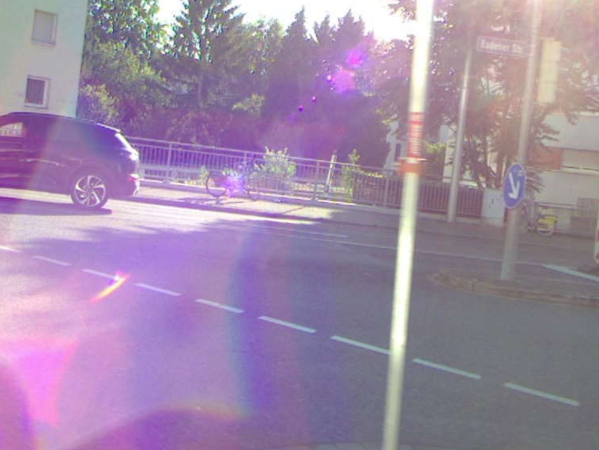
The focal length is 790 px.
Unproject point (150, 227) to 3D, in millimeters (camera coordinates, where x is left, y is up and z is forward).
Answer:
(2431, -34, 12651)

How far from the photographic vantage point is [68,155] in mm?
14207

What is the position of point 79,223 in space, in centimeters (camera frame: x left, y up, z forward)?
(336, 2, 1184)

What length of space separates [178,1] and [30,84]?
35.3m

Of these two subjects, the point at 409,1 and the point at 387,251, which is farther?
the point at 409,1

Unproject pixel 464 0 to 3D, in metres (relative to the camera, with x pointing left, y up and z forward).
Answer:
(-4.84, 6.34, 22.86)

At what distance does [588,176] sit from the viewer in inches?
1554

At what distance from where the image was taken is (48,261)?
8184 mm

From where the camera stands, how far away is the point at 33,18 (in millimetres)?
32585

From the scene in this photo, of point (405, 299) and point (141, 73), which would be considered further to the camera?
point (141, 73)

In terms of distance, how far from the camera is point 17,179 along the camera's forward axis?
1399 cm

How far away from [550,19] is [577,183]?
3126 centimetres

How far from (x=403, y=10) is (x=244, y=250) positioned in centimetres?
1637

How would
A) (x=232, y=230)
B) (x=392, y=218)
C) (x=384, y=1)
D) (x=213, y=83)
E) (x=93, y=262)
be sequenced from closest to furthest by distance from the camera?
(x=93, y=262)
(x=232, y=230)
(x=392, y=218)
(x=384, y=1)
(x=213, y=83)

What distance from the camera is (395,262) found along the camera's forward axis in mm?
12119

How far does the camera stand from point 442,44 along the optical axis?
8.50ft

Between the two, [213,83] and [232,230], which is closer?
[232,230]

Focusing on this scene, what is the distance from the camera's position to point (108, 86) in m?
72.5

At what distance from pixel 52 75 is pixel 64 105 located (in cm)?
142

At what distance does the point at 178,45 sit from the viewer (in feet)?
215

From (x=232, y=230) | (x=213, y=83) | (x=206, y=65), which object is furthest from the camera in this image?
(x=206, y=65)

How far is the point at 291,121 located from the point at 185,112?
1292cm

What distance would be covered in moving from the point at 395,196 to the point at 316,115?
2165 inches
